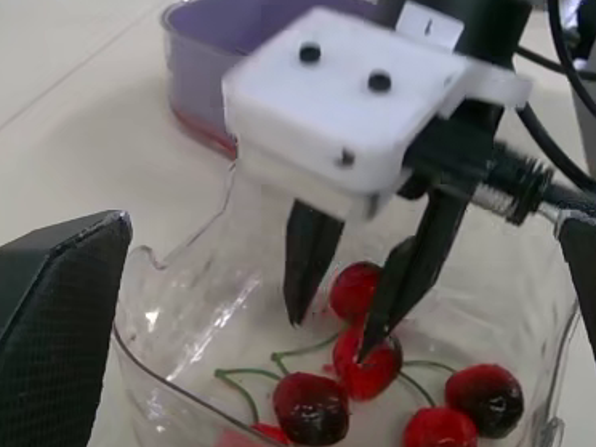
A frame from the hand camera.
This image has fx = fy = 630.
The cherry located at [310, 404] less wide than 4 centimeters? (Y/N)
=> Y
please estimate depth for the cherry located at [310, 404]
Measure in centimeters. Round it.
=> about 23 centimeters
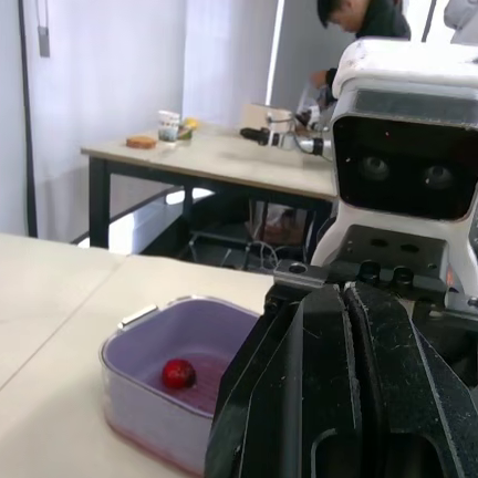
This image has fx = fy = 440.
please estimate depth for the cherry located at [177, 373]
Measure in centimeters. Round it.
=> about 38 centimeters
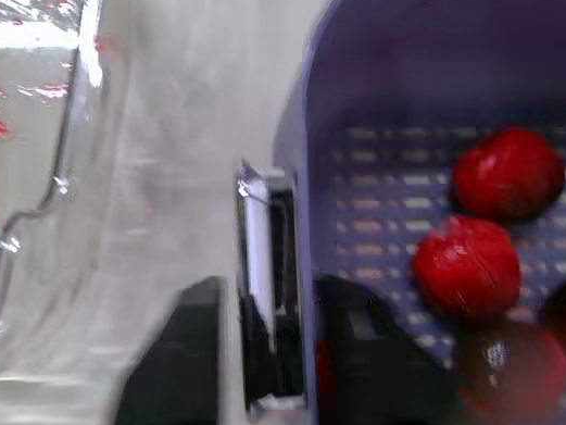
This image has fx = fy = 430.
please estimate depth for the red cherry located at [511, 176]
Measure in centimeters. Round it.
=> about 13 centimeters
